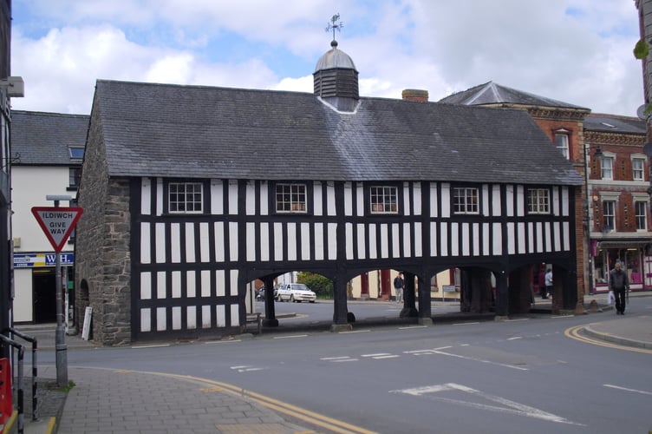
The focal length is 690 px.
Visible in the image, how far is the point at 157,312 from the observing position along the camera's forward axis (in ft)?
70.3

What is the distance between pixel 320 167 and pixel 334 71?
5837mm

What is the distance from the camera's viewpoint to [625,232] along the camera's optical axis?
42531mm

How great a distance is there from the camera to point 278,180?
2308 centimetres

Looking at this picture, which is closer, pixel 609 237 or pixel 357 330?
pixel 357 330

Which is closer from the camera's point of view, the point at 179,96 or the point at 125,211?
the point at 125,211

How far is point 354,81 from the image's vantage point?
28.1 m

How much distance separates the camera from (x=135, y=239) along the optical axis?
21344 millimetres

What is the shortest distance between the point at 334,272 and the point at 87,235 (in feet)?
30.3

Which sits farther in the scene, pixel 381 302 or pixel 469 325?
pixel 381 302

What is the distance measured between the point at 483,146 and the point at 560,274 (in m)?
6.18

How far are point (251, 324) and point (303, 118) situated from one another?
838cm

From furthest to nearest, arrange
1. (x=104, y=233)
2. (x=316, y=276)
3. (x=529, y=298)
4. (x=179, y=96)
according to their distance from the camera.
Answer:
(x=316, y=276) → (x=529, y=298) → (x=179, y=96) → (x=104, y=233)

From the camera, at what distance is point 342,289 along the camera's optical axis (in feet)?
78.8

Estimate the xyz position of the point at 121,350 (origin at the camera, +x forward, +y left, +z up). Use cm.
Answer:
(1984, 585, -381)

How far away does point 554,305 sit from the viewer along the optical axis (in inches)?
1137

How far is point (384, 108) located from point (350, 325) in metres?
9.19

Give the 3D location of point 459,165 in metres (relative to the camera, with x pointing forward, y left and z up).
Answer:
(26.17, -5.06, 1.95)

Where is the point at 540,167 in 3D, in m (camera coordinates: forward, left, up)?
(28.03, -8.68, 1.98)

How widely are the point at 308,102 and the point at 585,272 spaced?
2242 centimetres

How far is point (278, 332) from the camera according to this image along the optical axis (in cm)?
2434

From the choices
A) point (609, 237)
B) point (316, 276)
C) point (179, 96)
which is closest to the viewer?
point (179, 96)

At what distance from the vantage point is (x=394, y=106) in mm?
28469
